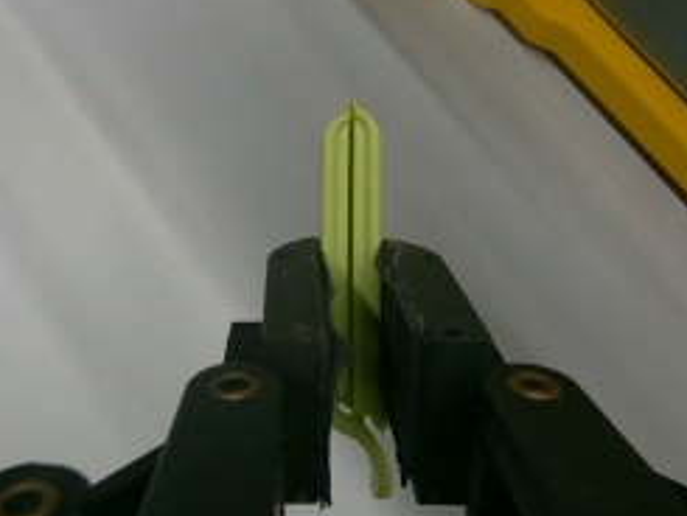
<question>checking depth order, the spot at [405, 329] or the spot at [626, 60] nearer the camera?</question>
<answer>the spot at [405, 329]</answer>
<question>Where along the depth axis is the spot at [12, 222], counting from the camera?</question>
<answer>195 millimetres</answer>
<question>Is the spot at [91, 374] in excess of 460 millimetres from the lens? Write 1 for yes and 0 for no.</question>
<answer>0</answer>
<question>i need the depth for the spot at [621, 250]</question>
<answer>212 millimetres</answer>
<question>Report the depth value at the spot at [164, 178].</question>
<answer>204 millimetres</answer>
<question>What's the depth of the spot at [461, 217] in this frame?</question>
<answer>210 millimetres</answer>
